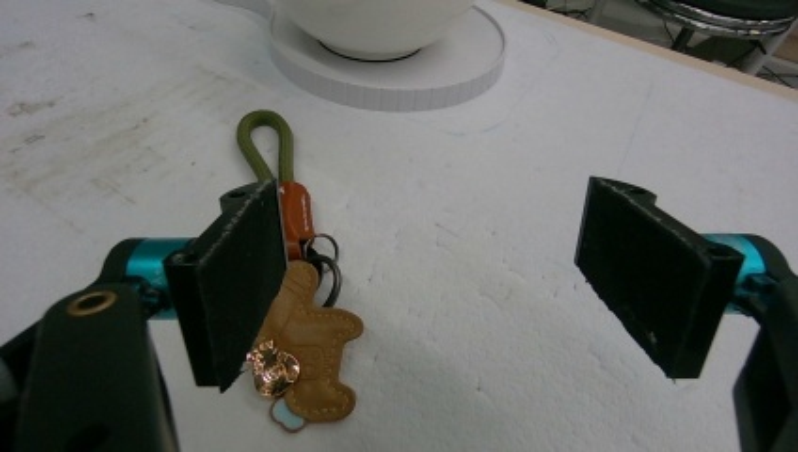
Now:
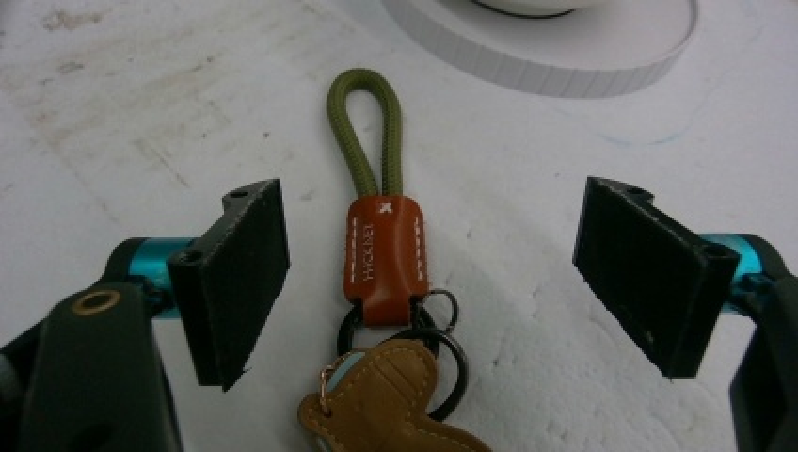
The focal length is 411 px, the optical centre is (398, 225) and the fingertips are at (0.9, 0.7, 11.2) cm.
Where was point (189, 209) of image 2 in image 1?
[137, 218]
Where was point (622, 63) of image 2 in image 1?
[453, 80]
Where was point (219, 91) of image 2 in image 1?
[154, 139]
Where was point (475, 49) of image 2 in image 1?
[343, 87]
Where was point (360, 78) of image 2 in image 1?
[261, 116]
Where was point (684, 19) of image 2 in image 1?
[496, 45]
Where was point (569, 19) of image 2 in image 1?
[413, 58]
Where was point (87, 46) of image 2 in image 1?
[46, 123]
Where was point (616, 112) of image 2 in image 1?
[454, 114]
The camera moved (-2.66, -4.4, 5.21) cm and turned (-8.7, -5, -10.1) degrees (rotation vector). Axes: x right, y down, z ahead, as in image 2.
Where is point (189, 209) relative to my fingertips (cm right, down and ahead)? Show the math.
Same point in image 1: (137, 218)
Lens distortion: small
With the camera's turn undone = (137, 218) rotated by (8.7, 5, 10.1) degrees = (190, 115)
Disparity in y = 115 − 209 = -94 px
Pixels from centre = 115 − 225 = -110 px
Depth = (focal length × move down − pixels from centre × move ahead) / disparity = (411 × (-4.4) − (-110) × 5.21) / (-94) = (-1808.4 − (-573.1)) / (-94) = -1235.3 / (-94) = 13.1 cm
Right of the camera = (x − centre x) × depth / focal length = (189 − 398) × 13.1 / 411 = -6.7 cm
Down from the camera = (y − centre y) × depth / focal length = (209 − 225) × 13.1 / 411 = -0.5 cm
Offset = (right, down, depth) − fingertips = (-6.7, -0.5, 13.1) − (0.9, 0.7, 11.2) = (-7.6, -1.2, 1.9) cm
If I closed now, would that point be between the fingertips? no
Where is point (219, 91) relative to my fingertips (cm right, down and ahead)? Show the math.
Same point in image 1: (154, 139)
Lens distortion: small
With the camera's turn undone = (154, 139) rotated by (8.7, 5, 10.1) degrees = (213, 38)
Disparity in y = 38 − 91 = -53 px
Pixels from centre = 38 − 225 = -187 px
Depth = (focal length × move down − pixels from centre × move ahead) / disparity = (411 × (-4.4) − (-187) × 5.21) / (-53) = (-1808.4 − (-974.27)) / (-53) = -834.13 / (-53) = 15.7 cm
Right of the camera = (x − centre x) × depth / focal length = (219 − 398) × 15.7 / 411 = -6.8 cm
Down from the camera = (y − centre y) × depth / focal length = (91 − 225) × 15.7 / 411 = -5.1 cm
Offset = (right, down, depth) − fingertips = (-6.8, -5.1, 15.7) − (0.9, 0.7, 11.2) = (-7.7, -5.8, 4.5) cm
If I closed now, would that point be between the fingertips? no
